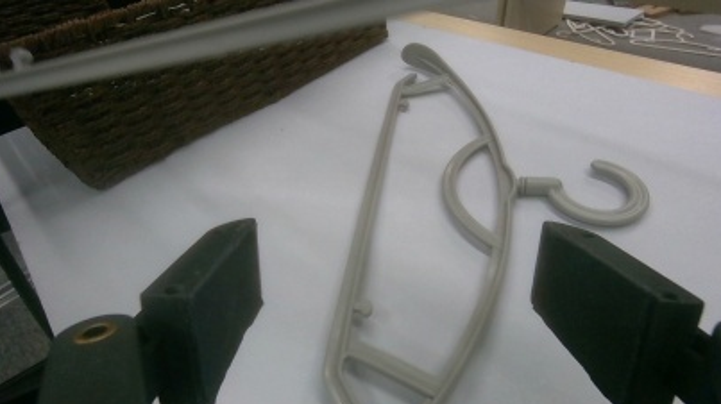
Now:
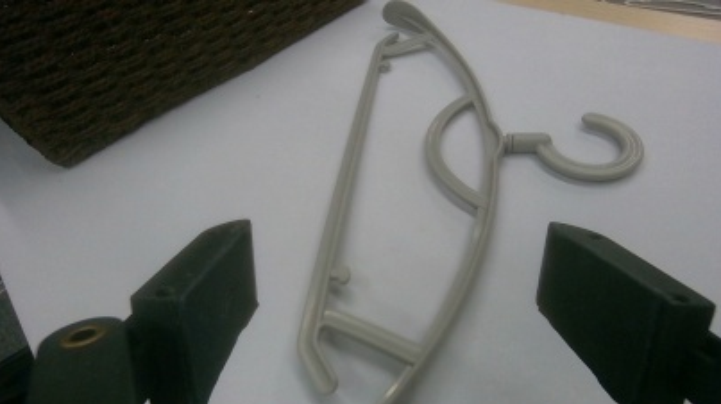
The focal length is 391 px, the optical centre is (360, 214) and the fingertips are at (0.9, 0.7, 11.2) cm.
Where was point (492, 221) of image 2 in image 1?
[506, 260]
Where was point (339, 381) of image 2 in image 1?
out of view
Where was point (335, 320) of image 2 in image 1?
[358, 352]
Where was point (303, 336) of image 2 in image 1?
[328, 366]
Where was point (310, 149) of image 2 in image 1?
[332, 183]
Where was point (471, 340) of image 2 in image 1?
[486, 375]
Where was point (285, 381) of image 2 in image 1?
out of view
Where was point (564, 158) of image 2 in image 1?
[574, 202]
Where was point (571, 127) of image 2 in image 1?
[581, 173]
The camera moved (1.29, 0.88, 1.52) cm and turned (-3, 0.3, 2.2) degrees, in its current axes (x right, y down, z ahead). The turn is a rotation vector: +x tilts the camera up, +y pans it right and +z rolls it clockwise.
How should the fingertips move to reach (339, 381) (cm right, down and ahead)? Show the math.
Same point in image 1: out of view, so can't triangulate
Depth by eye ~ 17.8 cm
Right of the camera = (x - centre x) * depth / focal length = (339 - 360) * 17.8 / 391 = -1.0 cm
Down from the camera = (y - centre y) * depth / focal length = (381 - 214) * 17.8 / 391 = 7.6 cm
From the fingertips = (right, down, depth) - fingertips = (-1.0, 7.6, 17.8) - (0.9, 0.7, 11.2) = (-1.9, 6.9, 6.6) cm
Between the fingers? no
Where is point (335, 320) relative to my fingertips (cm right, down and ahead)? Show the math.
Same point in image 1: (358, 352)
Lens distortion: small
With the camera's turn undone = (358, 352) rotated by (3, -0.3, -2.2) degrees = (361, 329)
Parallax in x = 361 - 335 = 26 px
Pixels from centre = 361 - 360 = 1 px
Depth = (focal length * move right - pixels from centre * move ahead) / parallax = (391 * 1.29 - 1 * 1.52) / 26 = (504.39 - 1.52) / 26 = 502.87 / 26 = 19.3 cm
Right of the camera = (x - centre x) * depth / focal length = (335 - 360) * 19.3 / 391 = -1.2 cm
Down from the camera = (y - centre y) * depth / focal length = (320 - 214) * 19.3 / 391 = 5.2 cm
From the fingertips = (right, down, depth) - fingertips = (-1.2, 5.2, 19.3) - (0.9, 0.7, 11.2) = (-2.1, 4.5, 8.1) cm
Between the fingers? no
